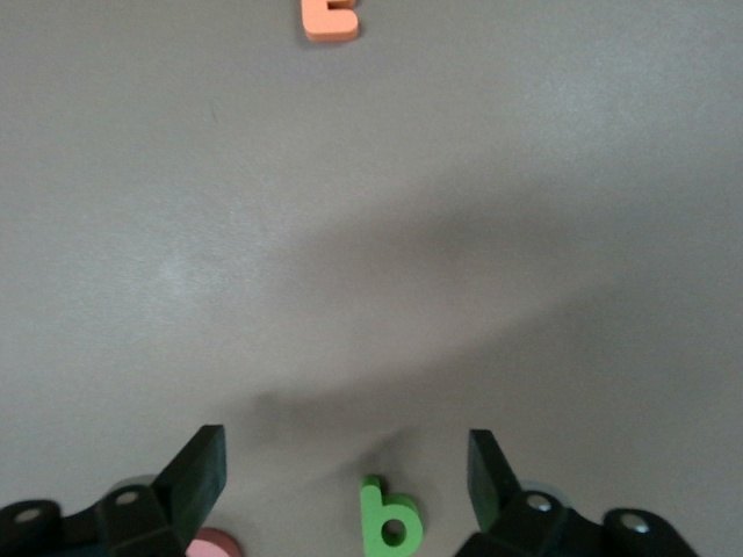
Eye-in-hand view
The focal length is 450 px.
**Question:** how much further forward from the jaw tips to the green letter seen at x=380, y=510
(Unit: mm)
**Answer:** 13

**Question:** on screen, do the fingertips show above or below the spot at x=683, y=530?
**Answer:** above

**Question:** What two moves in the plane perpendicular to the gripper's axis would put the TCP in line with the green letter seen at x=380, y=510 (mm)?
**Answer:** right by 12, then down by 30

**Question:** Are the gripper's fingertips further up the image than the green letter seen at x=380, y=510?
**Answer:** yes

